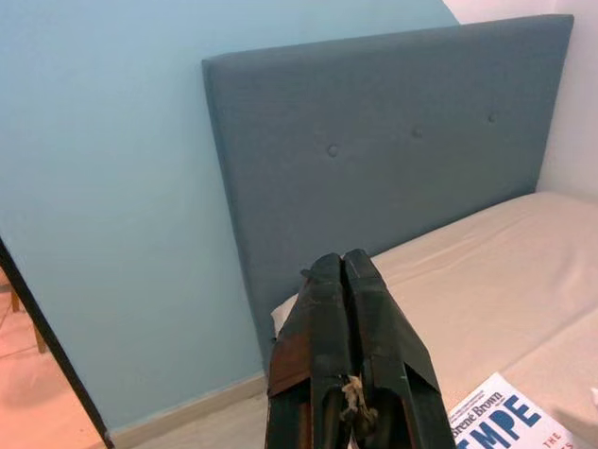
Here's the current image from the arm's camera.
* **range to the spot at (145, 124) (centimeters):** 71.0
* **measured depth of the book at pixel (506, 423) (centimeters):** 50.5
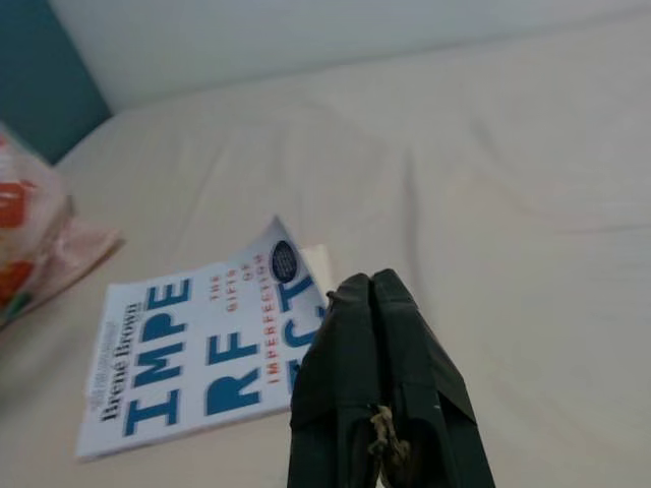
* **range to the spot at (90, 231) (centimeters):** 52.4
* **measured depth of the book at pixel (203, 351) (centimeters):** 33.0
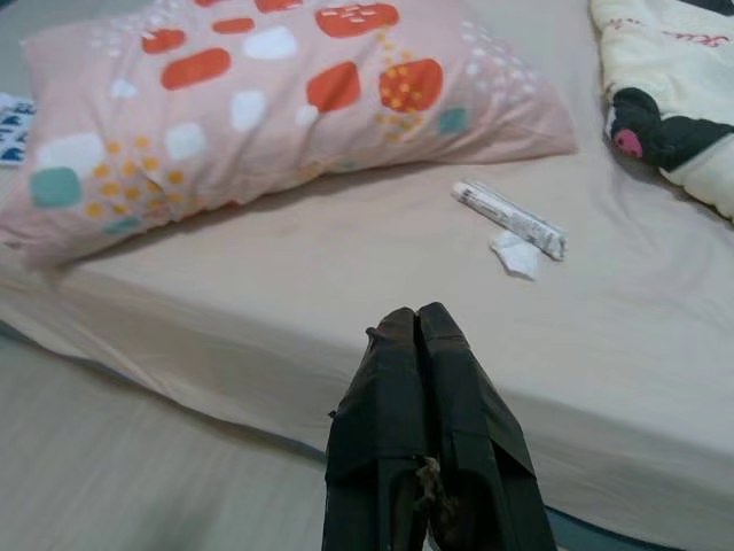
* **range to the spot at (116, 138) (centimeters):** 47.8
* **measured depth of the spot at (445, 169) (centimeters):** 57.6
